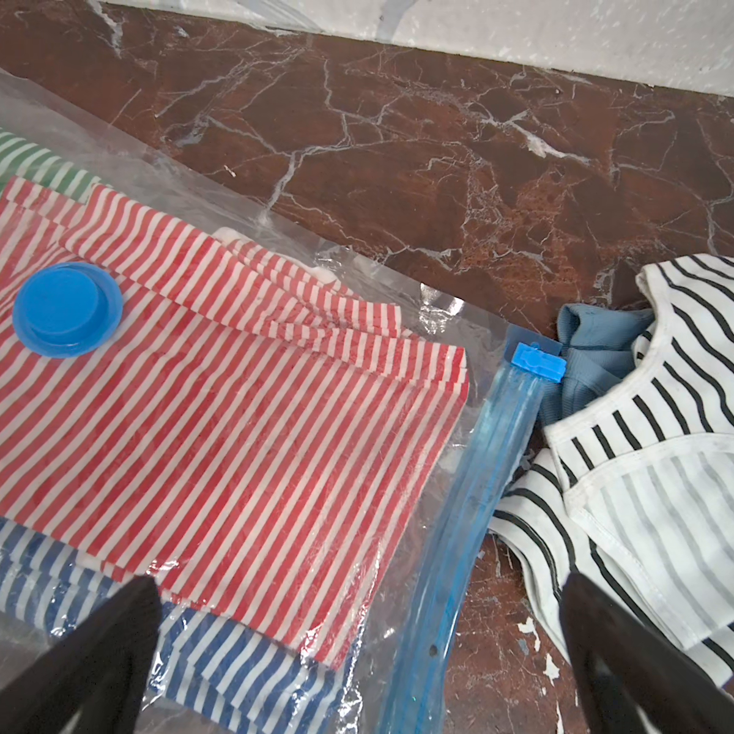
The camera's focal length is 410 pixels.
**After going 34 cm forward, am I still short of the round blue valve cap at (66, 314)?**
No

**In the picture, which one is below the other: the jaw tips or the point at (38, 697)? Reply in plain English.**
In the picture, the point at (38, 697) is below the jaw tips.

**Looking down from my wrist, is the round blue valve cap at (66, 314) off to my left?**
Yes

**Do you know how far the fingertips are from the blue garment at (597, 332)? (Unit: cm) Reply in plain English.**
The Euclidean distance from the gripper fingertips to the blue garment at (597, 332) is 28.0 cm.

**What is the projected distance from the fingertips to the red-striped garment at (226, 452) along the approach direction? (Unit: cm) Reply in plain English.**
Moving straight along its axis, the tool tip reaches the level of the red-striped garment at (226, 452) after 12.1 cm.

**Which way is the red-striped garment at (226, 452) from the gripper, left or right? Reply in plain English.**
With the gripper as reference, the red-striped garment at (226, 452) sits to the left.

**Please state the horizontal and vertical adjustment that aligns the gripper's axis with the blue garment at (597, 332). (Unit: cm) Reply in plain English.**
The sideways and vertical offset from the gripper's axis to the blue garment at (597, 332) is 17.7 cm to the right and 2.8 cm down.

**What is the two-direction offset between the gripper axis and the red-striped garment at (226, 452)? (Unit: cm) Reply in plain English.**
In the gripper's frame, pointing the fingers straight at the red-striped garment at (226, 452) calls for a shift of 7.2 cm to the left and 5.6 cm down.

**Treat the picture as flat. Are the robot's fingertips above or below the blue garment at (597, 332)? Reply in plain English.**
In the picture, the robot's fingertips are below the blue garment at (597, 332).

